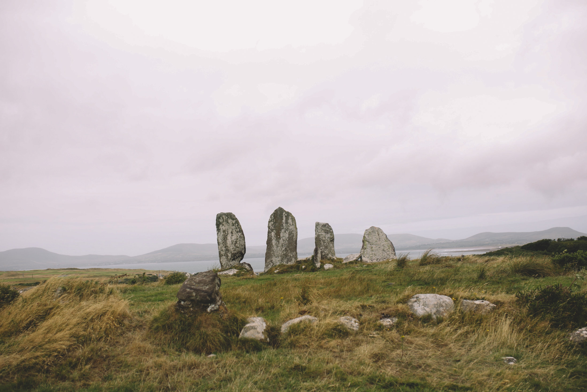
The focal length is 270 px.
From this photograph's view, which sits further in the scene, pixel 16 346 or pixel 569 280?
pixel 569 280

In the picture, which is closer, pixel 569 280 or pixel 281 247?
pixel 569 280

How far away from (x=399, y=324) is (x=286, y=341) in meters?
2.52

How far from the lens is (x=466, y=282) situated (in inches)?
363

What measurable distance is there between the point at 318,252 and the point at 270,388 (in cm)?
1679

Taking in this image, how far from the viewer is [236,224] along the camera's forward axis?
2269 cm

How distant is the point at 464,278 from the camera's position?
1005cm

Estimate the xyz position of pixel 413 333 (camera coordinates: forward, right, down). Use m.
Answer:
(5.54, 2.45, 2.82)

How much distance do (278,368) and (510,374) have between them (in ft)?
11.3

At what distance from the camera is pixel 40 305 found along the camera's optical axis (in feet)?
20.2

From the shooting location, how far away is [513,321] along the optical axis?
18.5 ft

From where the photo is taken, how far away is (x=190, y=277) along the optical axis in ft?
20.9

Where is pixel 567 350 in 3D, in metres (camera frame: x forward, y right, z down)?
(4.60, 4.67, 2.62)

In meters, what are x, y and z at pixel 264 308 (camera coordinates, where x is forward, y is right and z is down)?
(8.10, -0.85, 3.36)

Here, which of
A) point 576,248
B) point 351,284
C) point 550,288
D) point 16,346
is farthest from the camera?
point 576,248

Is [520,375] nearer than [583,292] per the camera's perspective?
Yes

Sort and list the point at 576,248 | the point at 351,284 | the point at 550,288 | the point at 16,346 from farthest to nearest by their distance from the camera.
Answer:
the point at 576,248 → the point at 351,284 → the point at 550,288 → the point at 16,346

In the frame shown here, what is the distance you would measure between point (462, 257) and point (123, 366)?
58.0 ft

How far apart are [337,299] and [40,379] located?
6.42m

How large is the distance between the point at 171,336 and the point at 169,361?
0.99 metres

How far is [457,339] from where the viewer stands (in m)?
5.36

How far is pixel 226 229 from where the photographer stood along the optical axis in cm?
2241

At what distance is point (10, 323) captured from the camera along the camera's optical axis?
5.43 meters
